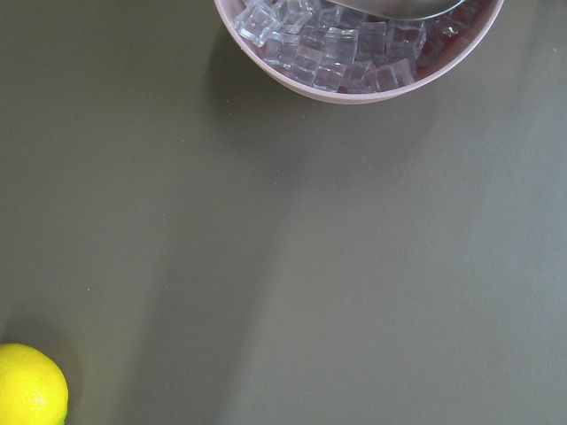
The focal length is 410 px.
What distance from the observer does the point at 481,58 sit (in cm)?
35.8

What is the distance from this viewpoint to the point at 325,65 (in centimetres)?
31.1

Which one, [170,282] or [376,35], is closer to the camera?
[376,35]

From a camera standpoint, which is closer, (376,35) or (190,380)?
(376,35)

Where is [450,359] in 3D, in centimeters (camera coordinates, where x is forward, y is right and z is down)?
(35.2, 14.3, 12.7)

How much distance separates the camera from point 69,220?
0.372 metres

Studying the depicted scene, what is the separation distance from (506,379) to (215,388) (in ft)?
0.823

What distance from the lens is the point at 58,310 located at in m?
0.370

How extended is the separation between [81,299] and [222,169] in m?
0.173

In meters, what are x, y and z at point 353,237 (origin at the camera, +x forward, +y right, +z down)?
(0.359, 0.061, 0.023)

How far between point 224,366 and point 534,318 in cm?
27.1

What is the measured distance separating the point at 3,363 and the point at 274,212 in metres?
0.249

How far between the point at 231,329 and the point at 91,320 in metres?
0.127

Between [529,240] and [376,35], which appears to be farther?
[529,240]

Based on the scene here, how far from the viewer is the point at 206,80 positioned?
1.210ft

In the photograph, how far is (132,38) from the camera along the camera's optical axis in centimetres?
37.3

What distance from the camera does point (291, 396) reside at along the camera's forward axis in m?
0.358

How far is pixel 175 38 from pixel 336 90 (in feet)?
0.543

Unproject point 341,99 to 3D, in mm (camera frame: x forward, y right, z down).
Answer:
(278, 39, -76)

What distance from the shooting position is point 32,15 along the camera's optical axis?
0.378 meters

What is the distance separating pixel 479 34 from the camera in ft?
0.895
